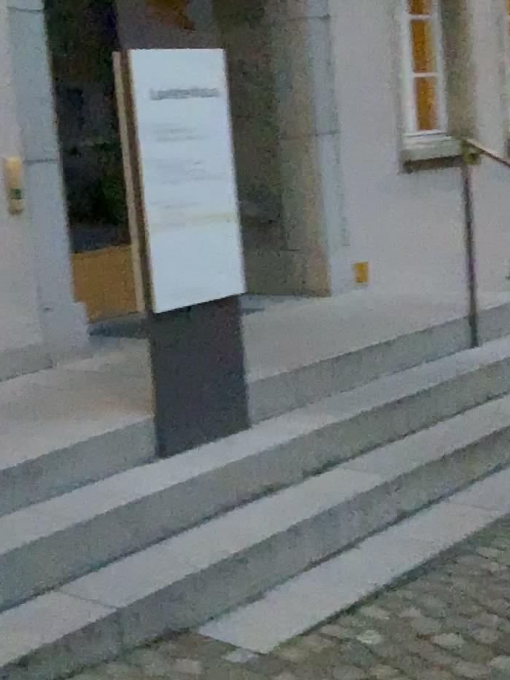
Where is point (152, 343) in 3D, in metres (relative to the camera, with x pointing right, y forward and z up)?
(-0.38, 4.32, -0.01)

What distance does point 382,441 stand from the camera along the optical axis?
16.3 feet

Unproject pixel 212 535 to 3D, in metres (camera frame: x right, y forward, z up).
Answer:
(-0.14, 3.95, -0.65)

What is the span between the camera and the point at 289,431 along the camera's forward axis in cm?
449

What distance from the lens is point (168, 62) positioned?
4.23 metres

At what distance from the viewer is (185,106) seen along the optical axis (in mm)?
4297

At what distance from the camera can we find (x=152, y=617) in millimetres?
3541

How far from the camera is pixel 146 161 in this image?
4184mm

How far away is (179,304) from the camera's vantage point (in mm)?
4315

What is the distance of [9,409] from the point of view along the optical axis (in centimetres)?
458

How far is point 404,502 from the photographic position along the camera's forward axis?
4537mm
